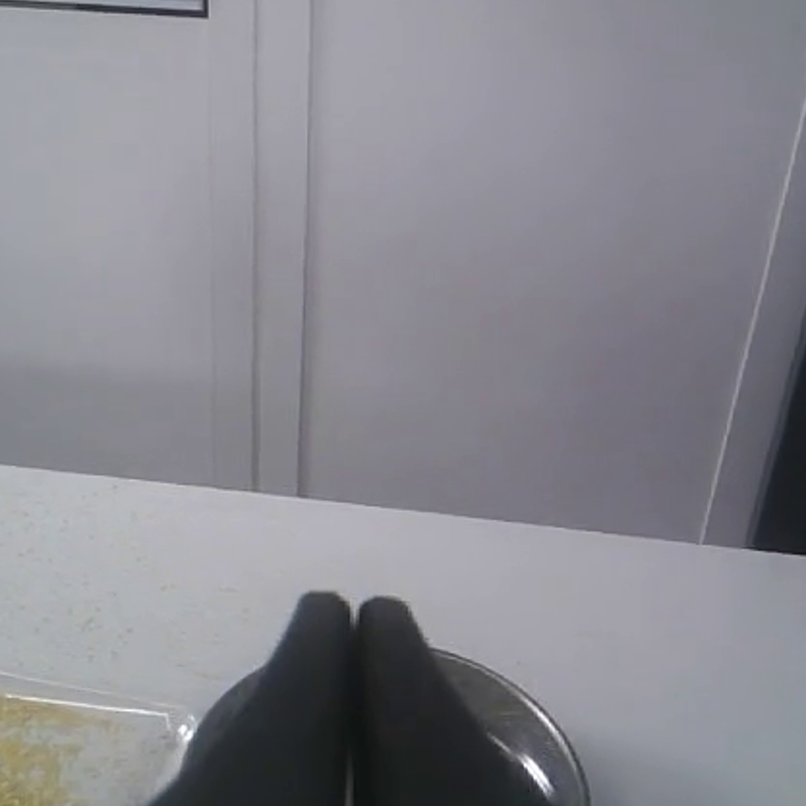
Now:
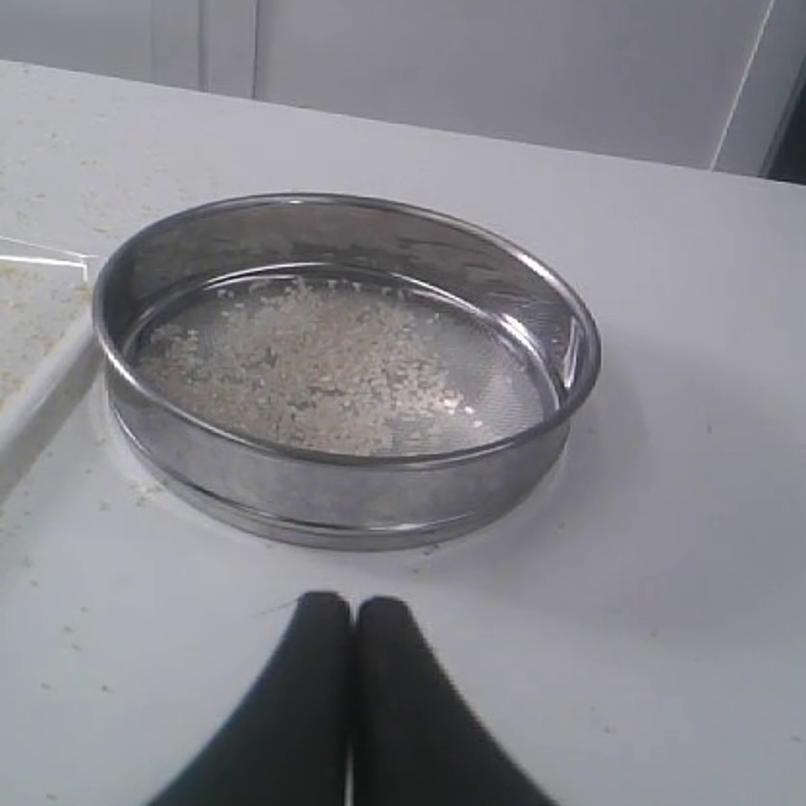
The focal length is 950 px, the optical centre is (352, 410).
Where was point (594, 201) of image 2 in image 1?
[595, 590]
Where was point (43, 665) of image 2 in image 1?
out of view
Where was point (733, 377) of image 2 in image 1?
[720, 796]
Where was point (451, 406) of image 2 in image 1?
out of view
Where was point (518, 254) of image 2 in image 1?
[522, 700]
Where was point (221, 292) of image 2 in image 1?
hidden
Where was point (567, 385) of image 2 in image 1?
out of view
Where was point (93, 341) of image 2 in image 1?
hidden
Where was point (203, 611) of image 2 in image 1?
out of view
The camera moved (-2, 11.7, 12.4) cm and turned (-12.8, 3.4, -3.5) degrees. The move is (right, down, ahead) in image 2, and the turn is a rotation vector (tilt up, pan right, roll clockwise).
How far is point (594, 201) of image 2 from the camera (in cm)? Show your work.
In image 1: (595, 590)
Lens distortion: small
Corrected for the turn = (595, 590) rotated by (12.8, -3.4, 3.5) degrees = (527, 387)
Disparity in y = 387 - 201 = 186 px
Pixels from centre = 387 - 410 = -23 px
Depth = (focal length × move down - pixels from centre × move ahead) / disparity = (950 × 11.7 - (-23) × 12.4) / 186 = (11115 - (-285.2)) / 186 = 11400.2 / 186 = 61.3 cm
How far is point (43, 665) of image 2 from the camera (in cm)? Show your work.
In image 1: out of view, so can't triangulate
Depth ≈ 28.9 cm
